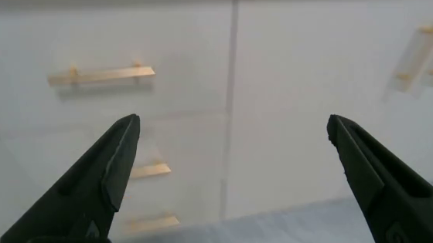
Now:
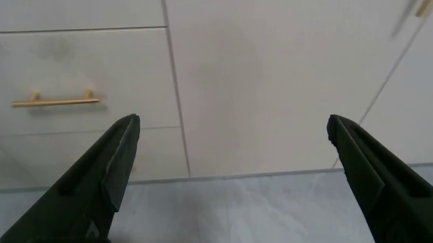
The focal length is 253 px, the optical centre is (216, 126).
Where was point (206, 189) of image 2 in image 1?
[233, 229]
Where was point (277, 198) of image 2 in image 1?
[295, 229]
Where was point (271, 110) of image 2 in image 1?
[292, 156]
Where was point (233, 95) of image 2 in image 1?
[265, 148]
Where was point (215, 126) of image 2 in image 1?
[248, 174]
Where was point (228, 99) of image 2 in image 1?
[262, 151]
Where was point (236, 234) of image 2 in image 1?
out of view
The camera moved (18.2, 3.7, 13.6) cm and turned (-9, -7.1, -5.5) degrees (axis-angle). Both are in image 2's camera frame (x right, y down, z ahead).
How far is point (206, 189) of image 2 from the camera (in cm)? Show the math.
Match in image 1: (233, 229)
Lens distortion: small
Corrected for the turn = (233, 229) rotated by (9, 7.1, 5.5) degrees = (255, 189)
Shift in x = 255 - 206 = 49 px
Pixels from centre = 255 - 216 = 39 px
Depth = (focal length × move right - pixels from centre × move ahead) / shift = (253 × 18.2 - 39 × 13.6) / 49 = (4604.6 - 530.4) / 49 = 4074.2 / 49 = 83.1 cm
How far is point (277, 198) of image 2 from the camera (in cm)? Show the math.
Match in image 1: (295, 229)
Lens distortion: small
Corrected for the turn = (295, 229) rotated by (9, 7.1, 5.5) degrees = (317, 197)
Shift in x = 317 - 277 = 40 px
Pixels from centre = 317 - 216 = 101 px
Depth = (focal length × move right - pixels from centre × move ahead) / shift = (253 × 18.2 - 101 × 13.6) / 40 = (4604.6 - 1373.6) / 40 = 3231 / 40 = 80.8 cm
